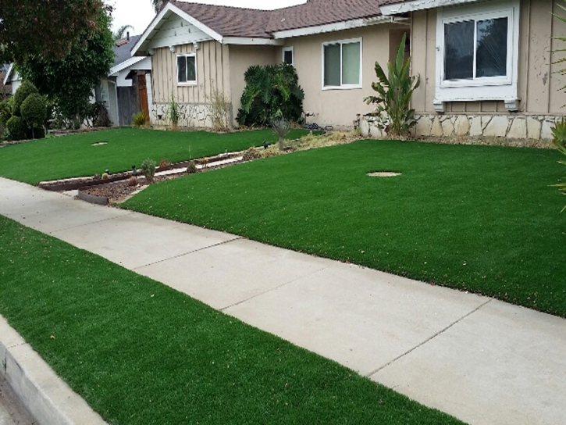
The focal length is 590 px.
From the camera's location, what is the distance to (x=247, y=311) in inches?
215

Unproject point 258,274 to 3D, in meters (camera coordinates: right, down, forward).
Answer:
(-0.27, 0.68, 6.52)

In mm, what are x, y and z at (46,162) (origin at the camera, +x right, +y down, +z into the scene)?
(-6933, -1476, 17344)

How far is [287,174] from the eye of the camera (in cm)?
1160

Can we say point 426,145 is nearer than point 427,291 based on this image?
No

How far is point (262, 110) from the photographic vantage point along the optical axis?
21344 mm

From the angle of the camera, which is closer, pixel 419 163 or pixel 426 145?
pixel 419 163

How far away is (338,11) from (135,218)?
12556 mm

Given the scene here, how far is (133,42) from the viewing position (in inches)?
1560

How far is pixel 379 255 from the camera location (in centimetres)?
661

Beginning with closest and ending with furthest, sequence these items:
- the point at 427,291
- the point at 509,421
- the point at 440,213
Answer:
1. the point at 509,421
2. the point at 427,291
3. the point at 440,213

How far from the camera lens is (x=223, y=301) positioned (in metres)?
5.75

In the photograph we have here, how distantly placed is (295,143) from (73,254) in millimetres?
9770

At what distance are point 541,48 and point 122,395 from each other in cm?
1190

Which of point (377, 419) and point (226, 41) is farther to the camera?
point (226, 41)

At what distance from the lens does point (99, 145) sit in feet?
65.8

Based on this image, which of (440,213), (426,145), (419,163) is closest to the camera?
(440,213)

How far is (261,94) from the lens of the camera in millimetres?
21156

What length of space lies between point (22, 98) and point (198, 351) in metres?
28.3

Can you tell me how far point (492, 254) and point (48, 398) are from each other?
14.5 feet

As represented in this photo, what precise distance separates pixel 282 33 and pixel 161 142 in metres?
5.84

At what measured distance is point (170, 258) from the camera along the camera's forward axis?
24.1 feet

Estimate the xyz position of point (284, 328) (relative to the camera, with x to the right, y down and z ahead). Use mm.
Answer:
(13, 985, 5027)
